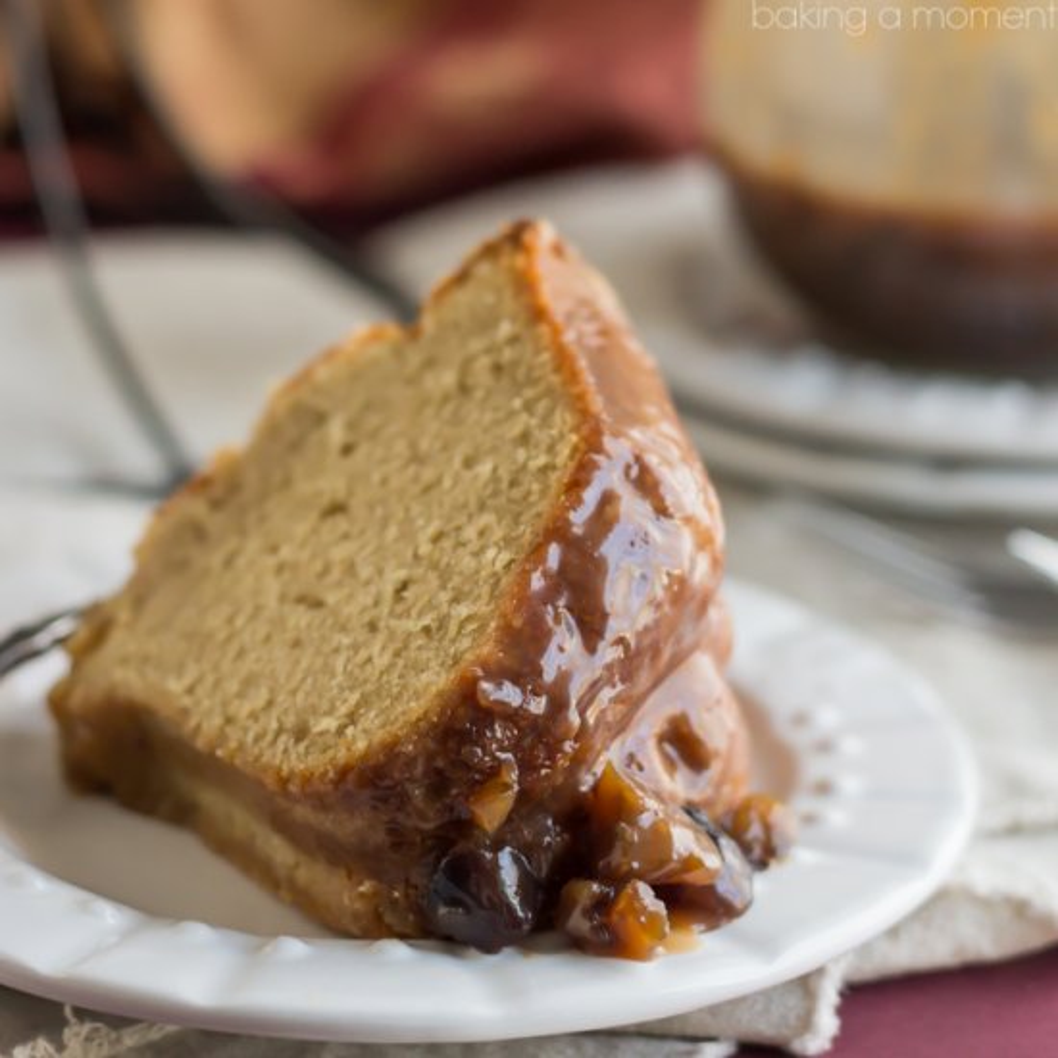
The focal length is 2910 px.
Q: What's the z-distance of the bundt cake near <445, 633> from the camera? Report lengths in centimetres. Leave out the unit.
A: 37.7
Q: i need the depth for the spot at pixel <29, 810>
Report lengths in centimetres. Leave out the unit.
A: 41.5
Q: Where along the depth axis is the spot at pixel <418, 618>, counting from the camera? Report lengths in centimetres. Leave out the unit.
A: 38.3
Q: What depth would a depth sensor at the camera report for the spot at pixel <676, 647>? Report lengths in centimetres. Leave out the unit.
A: 38.3
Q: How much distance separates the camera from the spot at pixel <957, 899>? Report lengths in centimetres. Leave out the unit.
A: 39.9
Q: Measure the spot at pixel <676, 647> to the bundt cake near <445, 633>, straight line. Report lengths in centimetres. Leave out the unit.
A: 3.1
